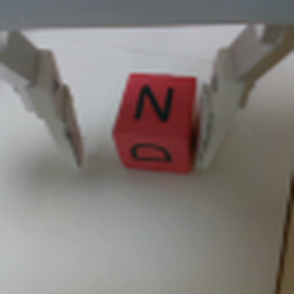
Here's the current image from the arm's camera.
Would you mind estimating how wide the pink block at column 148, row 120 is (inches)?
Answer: 1.3 in wide.
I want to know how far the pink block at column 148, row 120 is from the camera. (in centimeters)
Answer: It's about 16.0 cm away.
